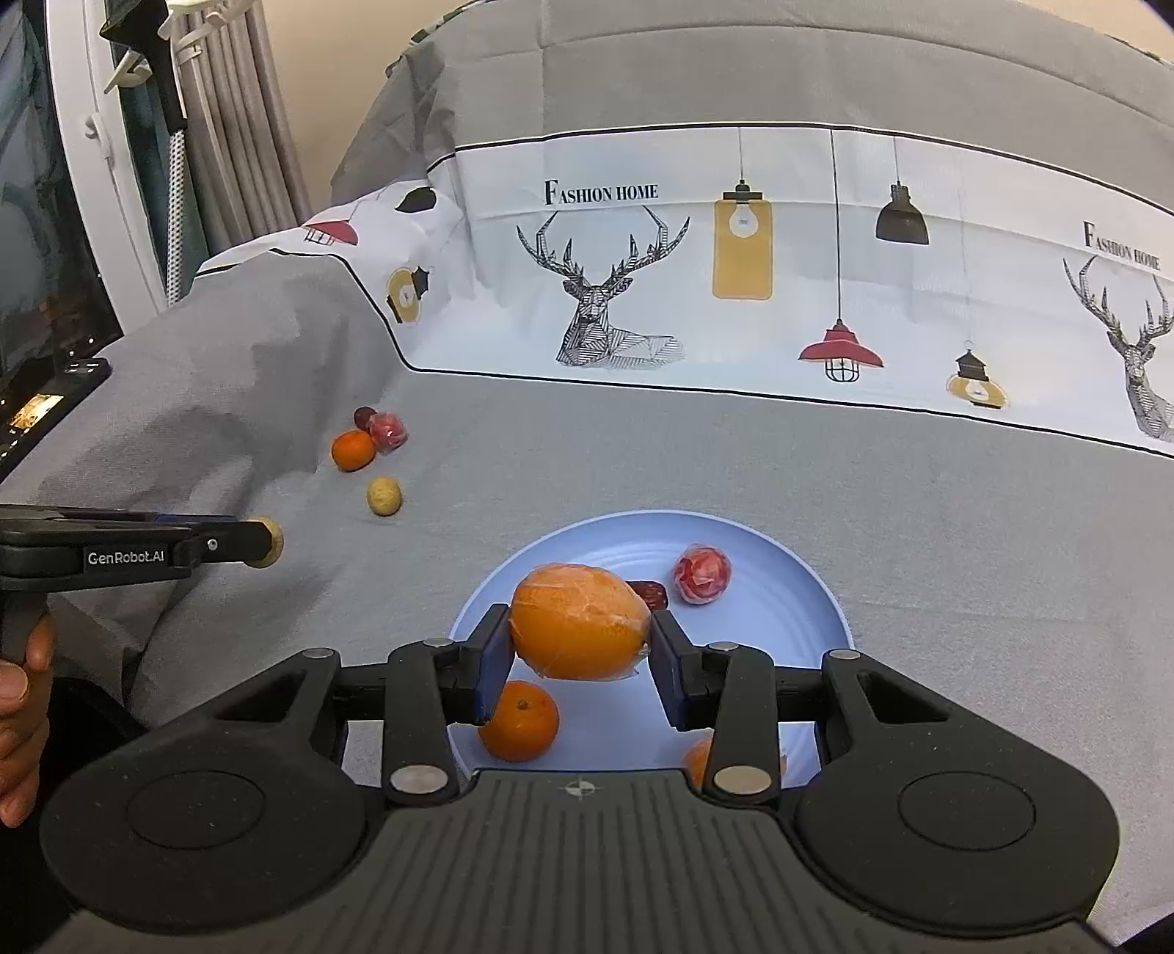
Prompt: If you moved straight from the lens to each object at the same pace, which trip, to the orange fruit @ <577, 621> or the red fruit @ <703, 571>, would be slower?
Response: the red fruit

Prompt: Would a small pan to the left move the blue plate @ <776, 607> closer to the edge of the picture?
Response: yes

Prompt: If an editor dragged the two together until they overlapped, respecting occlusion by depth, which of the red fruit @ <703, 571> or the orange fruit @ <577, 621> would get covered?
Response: the red fruit

